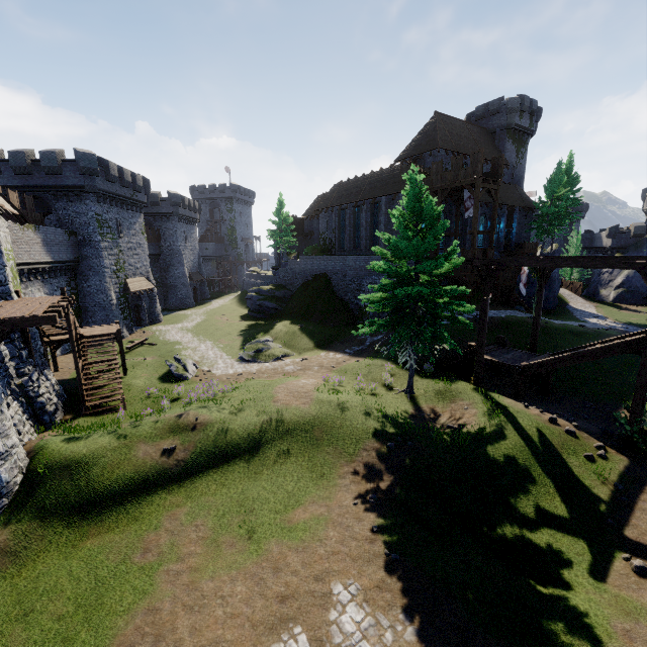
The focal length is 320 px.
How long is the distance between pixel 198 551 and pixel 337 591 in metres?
4.11

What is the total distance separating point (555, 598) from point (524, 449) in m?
5.19

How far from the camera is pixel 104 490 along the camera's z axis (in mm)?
10688

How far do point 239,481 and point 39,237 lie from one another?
2415 cm

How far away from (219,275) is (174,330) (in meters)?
34.3

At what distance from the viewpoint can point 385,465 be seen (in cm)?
1210

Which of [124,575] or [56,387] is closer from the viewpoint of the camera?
[124,575]

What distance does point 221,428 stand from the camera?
13719mm

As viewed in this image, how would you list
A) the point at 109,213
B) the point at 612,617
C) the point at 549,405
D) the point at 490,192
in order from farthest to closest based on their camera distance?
the point at 109,213 > the point at 490,192 > the point at 549,405 > the point at 612,617

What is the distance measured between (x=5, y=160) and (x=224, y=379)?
2804cm

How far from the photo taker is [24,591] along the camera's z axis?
8.10 m

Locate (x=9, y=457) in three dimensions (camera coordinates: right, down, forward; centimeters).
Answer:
(-962, 411, 991)

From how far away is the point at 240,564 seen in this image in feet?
28.5

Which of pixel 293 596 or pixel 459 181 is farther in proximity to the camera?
pixel 459 181

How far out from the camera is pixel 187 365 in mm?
22594

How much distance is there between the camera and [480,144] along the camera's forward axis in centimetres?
4366

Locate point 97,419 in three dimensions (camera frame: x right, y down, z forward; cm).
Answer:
(-1151, 487, 1648)

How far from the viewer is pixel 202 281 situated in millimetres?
59250

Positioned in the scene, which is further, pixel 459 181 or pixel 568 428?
pixel 459 181

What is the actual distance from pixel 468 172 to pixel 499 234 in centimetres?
1836

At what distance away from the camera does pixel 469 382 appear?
17.9 metres

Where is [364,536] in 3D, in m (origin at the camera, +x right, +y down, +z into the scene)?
(1.17, 6.10, 9.27)

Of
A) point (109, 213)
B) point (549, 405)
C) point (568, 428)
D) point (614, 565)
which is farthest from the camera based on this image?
point (109, 213)
